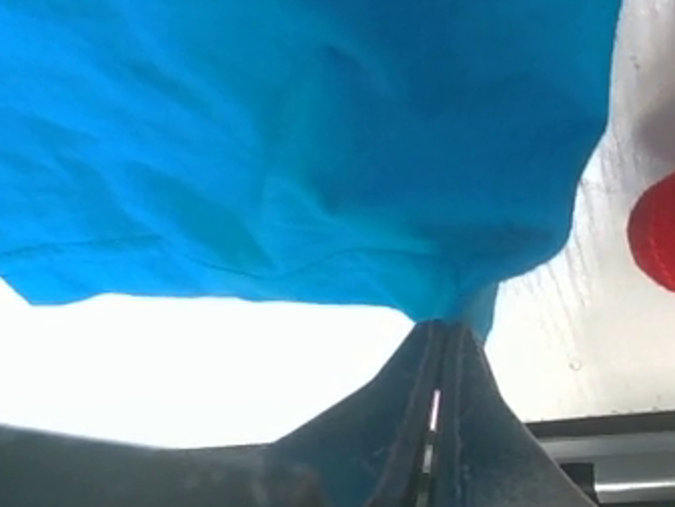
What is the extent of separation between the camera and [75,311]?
234 millimetres

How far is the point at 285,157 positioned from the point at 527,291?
0.221ft

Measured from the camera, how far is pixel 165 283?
0.676 ft

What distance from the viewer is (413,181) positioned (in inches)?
6.40

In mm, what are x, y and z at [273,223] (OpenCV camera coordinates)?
(-14, -7, 182)

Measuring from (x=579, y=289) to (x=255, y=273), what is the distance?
7.9 cm

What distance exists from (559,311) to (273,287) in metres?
0.07

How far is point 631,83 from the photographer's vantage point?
0.15 metres

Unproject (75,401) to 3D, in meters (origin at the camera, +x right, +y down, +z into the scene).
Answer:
(-0.084, 0.048, 0.267)

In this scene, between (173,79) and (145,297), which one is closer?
(173,79)

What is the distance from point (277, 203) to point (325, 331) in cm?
5.3

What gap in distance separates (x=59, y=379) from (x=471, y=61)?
17.4cm

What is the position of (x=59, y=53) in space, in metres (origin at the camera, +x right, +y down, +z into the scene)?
(-0.058, -0.042, 0.173)

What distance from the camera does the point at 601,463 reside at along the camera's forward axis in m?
0.23

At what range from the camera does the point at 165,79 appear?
0.17 m

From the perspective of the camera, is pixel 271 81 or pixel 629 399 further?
pixel 629 399

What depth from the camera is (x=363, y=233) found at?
0.17 m

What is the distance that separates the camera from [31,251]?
208mm

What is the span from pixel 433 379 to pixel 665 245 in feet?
0.17

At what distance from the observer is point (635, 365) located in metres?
0.20

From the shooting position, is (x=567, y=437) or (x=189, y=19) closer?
(x=189, y=19)
